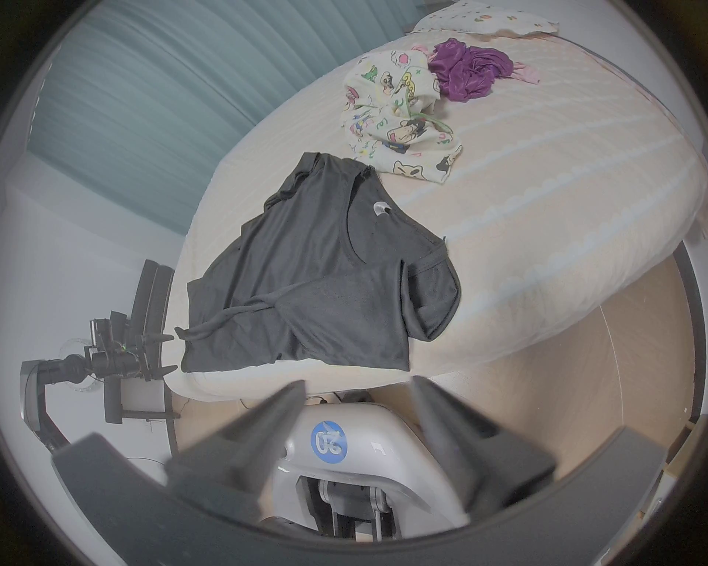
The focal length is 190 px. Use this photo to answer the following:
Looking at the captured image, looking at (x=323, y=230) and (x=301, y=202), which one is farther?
(x=301, y=202)

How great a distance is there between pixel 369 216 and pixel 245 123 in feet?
5.54

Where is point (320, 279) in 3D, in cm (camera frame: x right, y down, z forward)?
(-3.9, -0.4, 21.9)

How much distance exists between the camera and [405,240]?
20.8cm

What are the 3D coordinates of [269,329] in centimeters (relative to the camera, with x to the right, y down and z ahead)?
(-12.0, 6.5, 25.4)

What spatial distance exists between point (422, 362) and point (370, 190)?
0.23 meters

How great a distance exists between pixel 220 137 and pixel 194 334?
66.52 inches

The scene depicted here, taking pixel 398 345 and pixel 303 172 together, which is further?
pixel 303 172

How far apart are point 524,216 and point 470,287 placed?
0.336 ft

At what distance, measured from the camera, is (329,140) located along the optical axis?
1.210 feet

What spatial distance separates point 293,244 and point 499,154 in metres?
0.32

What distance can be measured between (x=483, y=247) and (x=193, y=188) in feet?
7.77

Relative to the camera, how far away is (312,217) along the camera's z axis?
289 millimetres

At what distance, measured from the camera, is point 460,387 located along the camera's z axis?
474 millimetres

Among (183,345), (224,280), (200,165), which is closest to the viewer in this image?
(224,280)

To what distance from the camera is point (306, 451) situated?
0.35 m

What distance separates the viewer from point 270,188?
1.359 ft

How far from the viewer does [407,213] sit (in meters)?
0.22

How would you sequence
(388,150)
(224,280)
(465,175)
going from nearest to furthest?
(465,175) → (388,150) → (224,280)

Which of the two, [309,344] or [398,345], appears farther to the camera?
[309,344]

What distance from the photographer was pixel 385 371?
0.19 metres

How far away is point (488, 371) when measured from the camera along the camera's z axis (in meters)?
0.45

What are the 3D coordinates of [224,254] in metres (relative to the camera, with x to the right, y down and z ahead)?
(-0.319, -0.073, 0.415)
